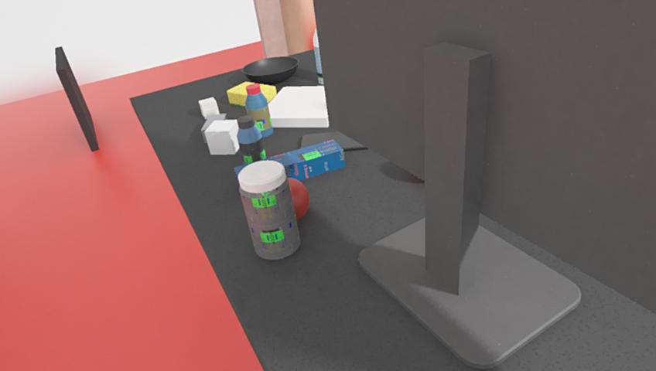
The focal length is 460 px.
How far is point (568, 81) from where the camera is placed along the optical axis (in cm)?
33.4

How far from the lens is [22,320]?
1839 mm

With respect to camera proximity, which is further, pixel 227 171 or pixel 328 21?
pixel 227 171

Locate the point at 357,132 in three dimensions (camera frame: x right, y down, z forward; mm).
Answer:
(40, -73, 632)

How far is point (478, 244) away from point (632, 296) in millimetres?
234

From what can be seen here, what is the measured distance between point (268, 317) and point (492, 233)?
0.32 metres

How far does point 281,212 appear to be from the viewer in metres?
0.58

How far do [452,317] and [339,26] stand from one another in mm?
369

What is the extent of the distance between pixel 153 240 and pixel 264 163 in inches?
70.72

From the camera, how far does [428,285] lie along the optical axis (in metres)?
0.53

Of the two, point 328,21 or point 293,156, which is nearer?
point 328,21

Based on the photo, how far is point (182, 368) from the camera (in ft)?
5.08

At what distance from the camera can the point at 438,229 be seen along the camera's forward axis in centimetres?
50.1

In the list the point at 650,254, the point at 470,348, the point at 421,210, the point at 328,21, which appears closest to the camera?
the point at 650,254

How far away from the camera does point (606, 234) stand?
0.35 m

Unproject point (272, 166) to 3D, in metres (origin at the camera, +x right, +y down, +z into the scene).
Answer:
(-0.071, -0.024, 0.584)

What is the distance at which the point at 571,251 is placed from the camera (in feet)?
1.28
